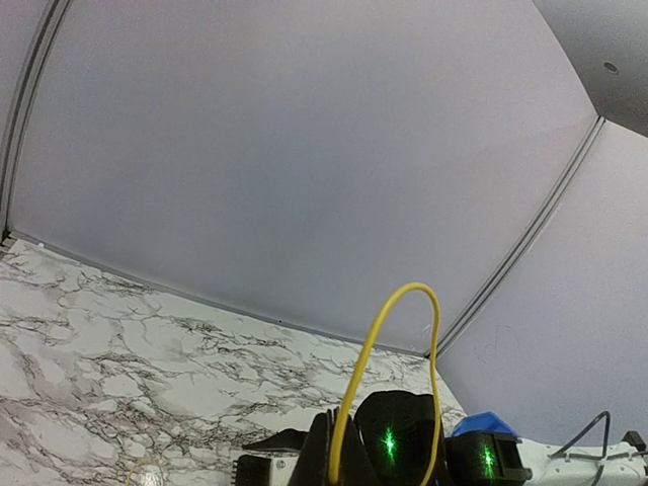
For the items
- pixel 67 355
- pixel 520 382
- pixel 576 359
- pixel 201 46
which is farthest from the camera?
pixel 520 382

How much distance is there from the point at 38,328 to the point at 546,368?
1.073m

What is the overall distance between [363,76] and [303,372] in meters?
0.569

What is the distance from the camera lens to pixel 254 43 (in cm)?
47.2

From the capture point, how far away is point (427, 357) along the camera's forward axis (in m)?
1.046

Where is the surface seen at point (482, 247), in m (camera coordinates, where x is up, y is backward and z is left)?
(0.007, -0.877, -0.417)

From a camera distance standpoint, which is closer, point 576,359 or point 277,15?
point 277,15

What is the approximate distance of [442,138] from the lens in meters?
0.667

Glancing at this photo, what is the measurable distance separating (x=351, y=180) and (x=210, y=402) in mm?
469

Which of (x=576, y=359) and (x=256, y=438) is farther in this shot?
(x=576, y=359)

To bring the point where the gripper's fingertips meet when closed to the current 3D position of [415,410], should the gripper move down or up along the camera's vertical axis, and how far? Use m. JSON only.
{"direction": "down", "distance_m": 0.082}

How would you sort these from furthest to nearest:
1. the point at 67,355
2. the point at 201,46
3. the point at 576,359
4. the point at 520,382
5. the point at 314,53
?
the point at 520,382 > the point at 576,359 > the point at 314,53 > the point at 201,46 > the point at 67,355

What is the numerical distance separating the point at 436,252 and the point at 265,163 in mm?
477

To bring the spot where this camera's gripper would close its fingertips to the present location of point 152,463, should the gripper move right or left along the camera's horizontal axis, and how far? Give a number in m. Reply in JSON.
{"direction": "left", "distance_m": 0.218}

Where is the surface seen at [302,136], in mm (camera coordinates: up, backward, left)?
(201, -580, 49)

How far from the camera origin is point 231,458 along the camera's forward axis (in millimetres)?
396

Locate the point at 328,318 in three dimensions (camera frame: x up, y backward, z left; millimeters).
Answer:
(-166, -823, 4)

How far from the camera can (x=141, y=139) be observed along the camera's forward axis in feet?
1.611

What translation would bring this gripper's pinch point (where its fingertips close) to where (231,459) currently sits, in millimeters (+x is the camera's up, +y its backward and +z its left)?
(-232, -302, 136)

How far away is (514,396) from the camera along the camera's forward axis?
77.9 centimetres

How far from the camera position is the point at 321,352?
2.421ft

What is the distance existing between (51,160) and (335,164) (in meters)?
0.529

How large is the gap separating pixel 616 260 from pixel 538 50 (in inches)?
21.98

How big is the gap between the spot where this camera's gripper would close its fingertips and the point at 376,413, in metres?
0.200

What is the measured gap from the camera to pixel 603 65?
1.623 m

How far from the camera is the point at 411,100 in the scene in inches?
23.77

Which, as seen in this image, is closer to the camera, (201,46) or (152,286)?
(201,46)
